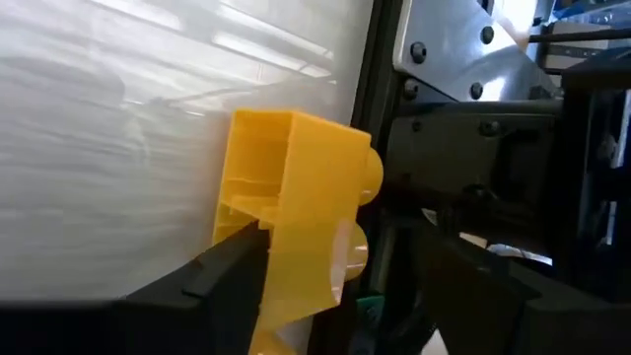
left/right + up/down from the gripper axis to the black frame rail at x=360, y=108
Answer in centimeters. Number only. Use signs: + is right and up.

1.0, 3.4

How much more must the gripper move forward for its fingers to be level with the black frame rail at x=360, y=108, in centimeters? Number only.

5.3

